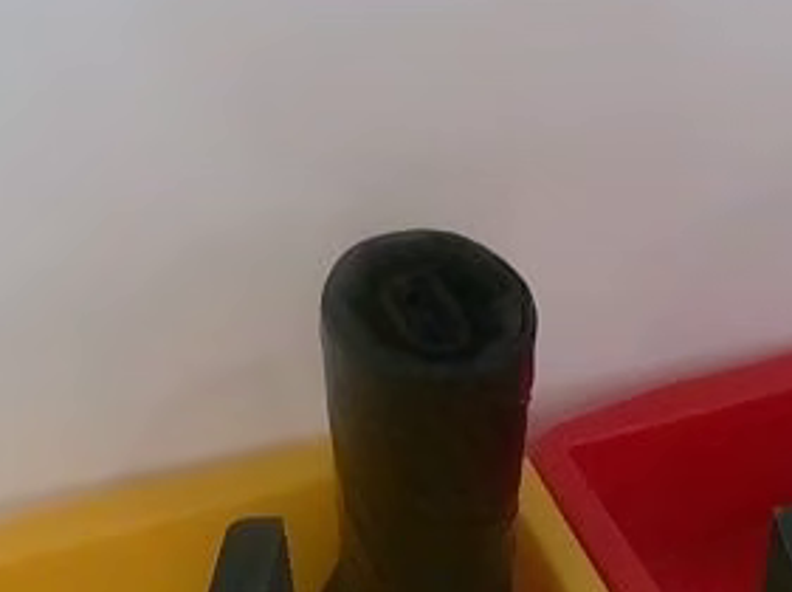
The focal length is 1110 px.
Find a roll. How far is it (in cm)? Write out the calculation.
Pixel: (418, 503)
Opposite edges: (337, 504), (517, 515)
Size in pixels = √((517 - 337)² + (515 - 504)²) = 180 px
Real size ≈ 4.0 cm
Distance = focal length · real size / size in pixels = 1110 · 4.0 / 180 = 24.7 cm
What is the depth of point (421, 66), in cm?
26.2
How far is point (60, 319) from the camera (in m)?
0.273
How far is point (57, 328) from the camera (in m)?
0.275
